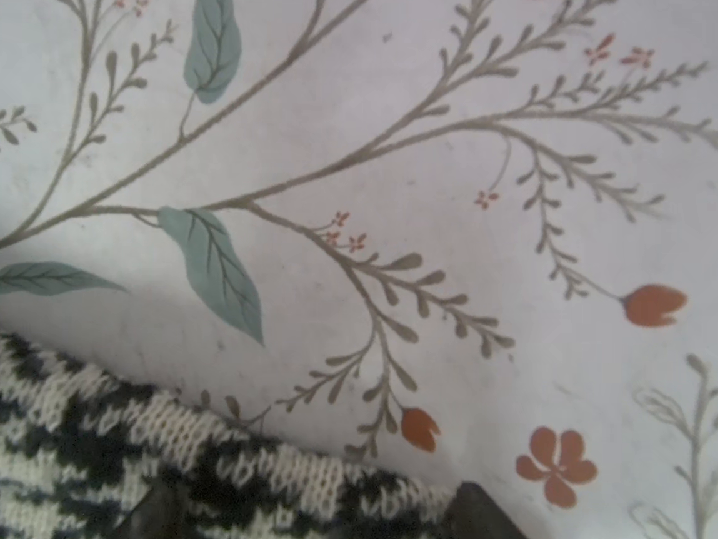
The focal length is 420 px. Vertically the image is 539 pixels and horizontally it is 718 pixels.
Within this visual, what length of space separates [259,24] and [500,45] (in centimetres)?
5.7

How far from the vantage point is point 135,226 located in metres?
0.105

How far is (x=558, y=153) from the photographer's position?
0.324 feet

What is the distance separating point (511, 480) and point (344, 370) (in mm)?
45

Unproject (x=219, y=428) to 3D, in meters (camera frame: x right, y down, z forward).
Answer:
(-0.033, 0.035, 0.096)

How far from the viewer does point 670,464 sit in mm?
100

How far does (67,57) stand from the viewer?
0.104 m

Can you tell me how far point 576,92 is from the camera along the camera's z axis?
0.098 meters

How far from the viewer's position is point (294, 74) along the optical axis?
101 millimetres

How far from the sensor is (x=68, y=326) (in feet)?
0.352

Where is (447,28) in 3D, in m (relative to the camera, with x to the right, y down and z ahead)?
(0.020, -0.051, 0.099)

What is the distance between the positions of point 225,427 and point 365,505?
0.036 metres

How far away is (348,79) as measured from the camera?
3.96 inches

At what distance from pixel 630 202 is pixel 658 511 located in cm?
6.5

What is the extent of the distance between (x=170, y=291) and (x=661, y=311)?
0.379 ft

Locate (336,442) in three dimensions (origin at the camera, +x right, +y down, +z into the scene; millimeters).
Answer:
(-6, 40, 105)

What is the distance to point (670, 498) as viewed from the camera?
10.1cm

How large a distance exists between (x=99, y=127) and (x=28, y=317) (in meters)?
0.053
